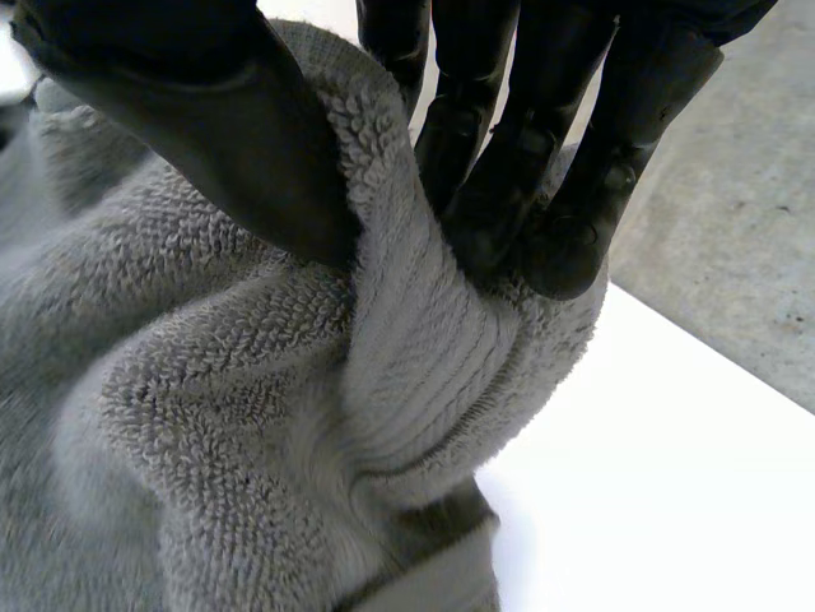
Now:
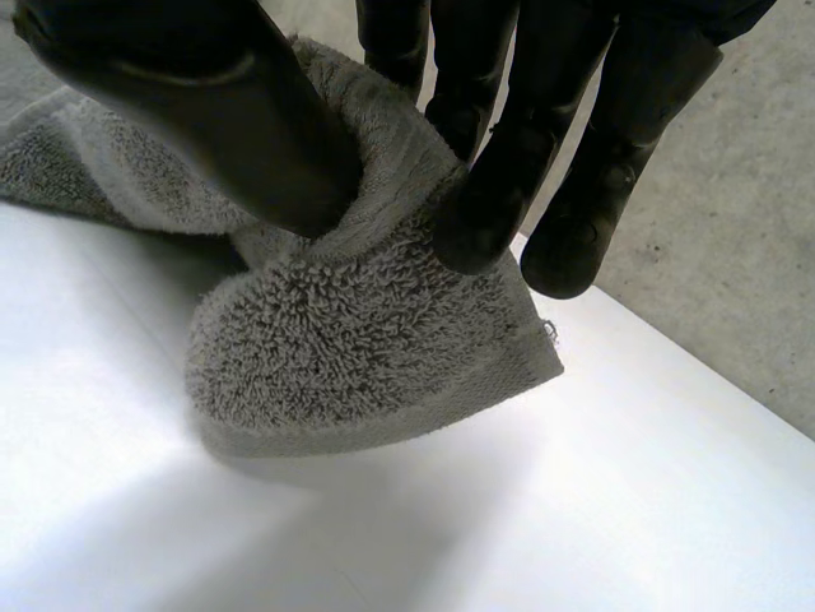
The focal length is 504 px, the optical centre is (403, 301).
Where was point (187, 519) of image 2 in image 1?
out of view
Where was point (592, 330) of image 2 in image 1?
[726, 425]
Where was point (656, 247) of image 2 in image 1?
[799, 318]
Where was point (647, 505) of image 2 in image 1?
out of view
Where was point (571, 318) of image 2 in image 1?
[700, 411]
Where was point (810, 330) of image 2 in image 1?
out of view
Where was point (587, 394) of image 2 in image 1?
[725, 518]
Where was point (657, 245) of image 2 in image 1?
[800, 316]
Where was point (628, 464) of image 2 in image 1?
out of view
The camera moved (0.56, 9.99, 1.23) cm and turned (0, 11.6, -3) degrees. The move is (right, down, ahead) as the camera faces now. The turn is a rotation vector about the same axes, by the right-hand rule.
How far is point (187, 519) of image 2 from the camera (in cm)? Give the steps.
In image 1: out of view, so can't triangulate
Depth by eye ≈ 18.5 cm
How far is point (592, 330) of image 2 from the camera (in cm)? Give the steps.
In image 1: (726, 425)
Lens distortion: small
With the camera's turn undone = (726, 425) rotated by (0, -11.6, 3) degrees = (591, 426)
Disparity in y = 426 − 330 = 96 px
Pixels from centre = 426 − 301 = 125 px
Depth = (focal length × move down − pixels from centre × move ahead) ÷ disparity = (504 × 9.99 − 125 × 1.23) ÷ 96 = (5034.96 − 153.75) ÷ 96 = 4881.21 ÷ 96 = 50.8 cm
